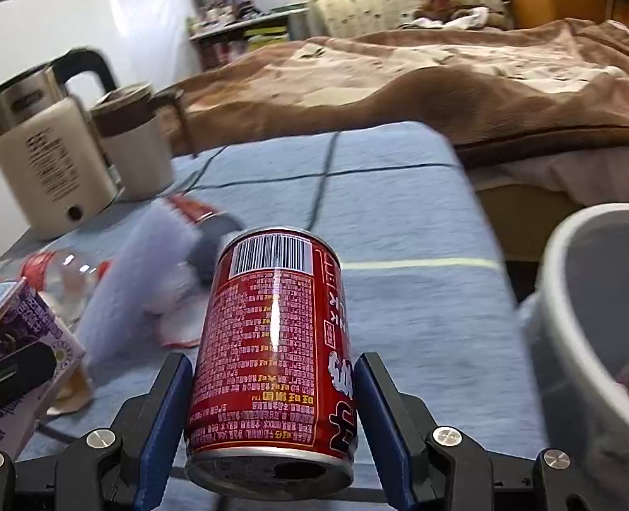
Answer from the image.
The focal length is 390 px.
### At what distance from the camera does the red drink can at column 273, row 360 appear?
Its depth is about 96 millimetres.

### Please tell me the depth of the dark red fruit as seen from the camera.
I can't find the dark red fruit in this picture.

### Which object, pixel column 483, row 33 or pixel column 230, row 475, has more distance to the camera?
Pixel column 483, row 33 is deeper.

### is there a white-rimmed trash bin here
yes

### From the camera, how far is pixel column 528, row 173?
I'd say 534 millimetres.

